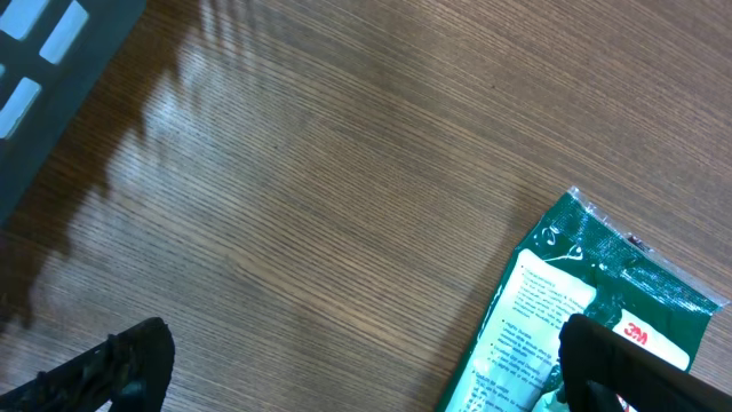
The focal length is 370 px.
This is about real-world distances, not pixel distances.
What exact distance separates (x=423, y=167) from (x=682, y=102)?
0.194 m

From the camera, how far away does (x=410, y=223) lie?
222 millimetres

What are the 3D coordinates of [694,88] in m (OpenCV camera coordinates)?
(0.229, -0.083, 0.258)

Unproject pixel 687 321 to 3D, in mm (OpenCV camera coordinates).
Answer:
(205, 73, 236)

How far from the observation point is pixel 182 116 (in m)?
0.206

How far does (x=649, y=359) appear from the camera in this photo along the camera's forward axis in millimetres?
71

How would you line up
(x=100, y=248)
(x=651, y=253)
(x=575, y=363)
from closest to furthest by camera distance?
(x=575, y=363) → (x=100, y=248) → (x=651, y=253)

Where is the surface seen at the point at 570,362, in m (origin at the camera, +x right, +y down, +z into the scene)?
(0.049, 0.037, 0.089)

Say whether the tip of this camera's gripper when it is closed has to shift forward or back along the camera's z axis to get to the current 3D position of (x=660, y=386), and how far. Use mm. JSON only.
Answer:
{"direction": "back", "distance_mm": 30}

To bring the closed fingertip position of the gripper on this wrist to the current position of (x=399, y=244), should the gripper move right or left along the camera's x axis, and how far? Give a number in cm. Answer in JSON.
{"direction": "right", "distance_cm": 2.0}

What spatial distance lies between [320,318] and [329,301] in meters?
0.011

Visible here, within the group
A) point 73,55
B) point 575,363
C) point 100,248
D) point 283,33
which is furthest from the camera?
point 283,33

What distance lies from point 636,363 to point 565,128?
20.3cm

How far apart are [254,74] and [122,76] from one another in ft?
0.231

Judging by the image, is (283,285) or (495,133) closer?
(283,285)

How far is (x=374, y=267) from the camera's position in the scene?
0.711ft

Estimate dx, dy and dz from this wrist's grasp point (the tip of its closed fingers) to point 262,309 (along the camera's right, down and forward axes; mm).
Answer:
(-58, 23, 111)

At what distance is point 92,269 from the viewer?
0.194m

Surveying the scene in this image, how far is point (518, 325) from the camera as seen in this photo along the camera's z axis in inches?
8.65

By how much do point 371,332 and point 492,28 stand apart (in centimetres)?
20.5

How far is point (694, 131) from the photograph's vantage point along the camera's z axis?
0.256m

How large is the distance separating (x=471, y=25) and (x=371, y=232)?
147 mm

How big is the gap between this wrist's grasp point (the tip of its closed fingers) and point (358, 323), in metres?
0.123

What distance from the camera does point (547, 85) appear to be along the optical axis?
24.1 centimetres

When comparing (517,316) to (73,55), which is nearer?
(73,55)

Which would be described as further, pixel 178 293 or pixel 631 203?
pixel 631 203

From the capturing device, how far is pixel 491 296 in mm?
226
